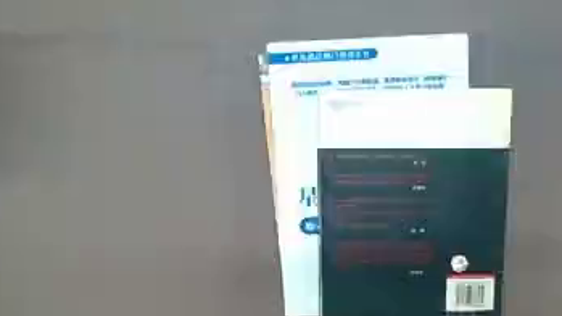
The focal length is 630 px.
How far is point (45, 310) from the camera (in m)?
0.612
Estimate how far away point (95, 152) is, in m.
0.583
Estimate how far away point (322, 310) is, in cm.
55.2
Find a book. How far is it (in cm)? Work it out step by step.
Position in the image: (413, 163)
Opposite edges: (322, 211), (505, 208)
Apparent size = sqrt((505 - 322)**2 + (211 - 208)**2) = 183 px
Actual size ~ 15.8 cm
Depth = focal length * actual size / apparent size = 630 * 15.8 / 183 = 54.4 cm
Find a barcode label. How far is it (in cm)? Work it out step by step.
Position in the image: (471, 294)
Opposite edges: (446, 294), (493, 294)
Apparent size = 493 - 446 = 47 px
Actual size ~ 4.2 cm
Depth = focal length * actual size / apparent size = 630 * 4.2 / 47 = 56.3 cm
